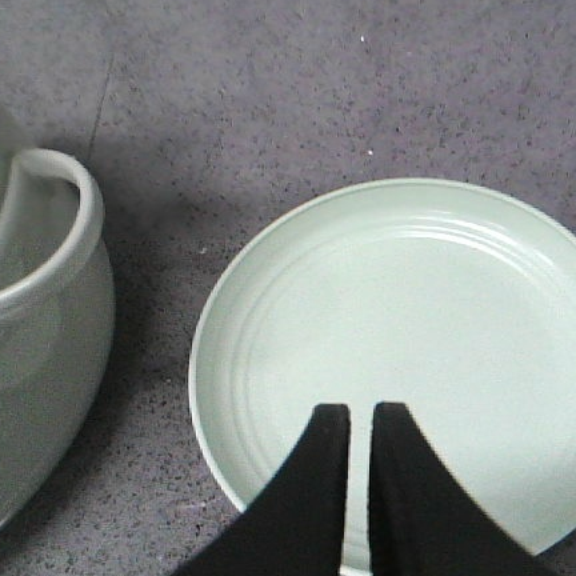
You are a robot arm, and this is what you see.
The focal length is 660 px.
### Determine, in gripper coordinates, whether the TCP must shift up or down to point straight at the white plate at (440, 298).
Down.

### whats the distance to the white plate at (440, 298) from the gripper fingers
220 millimetres.

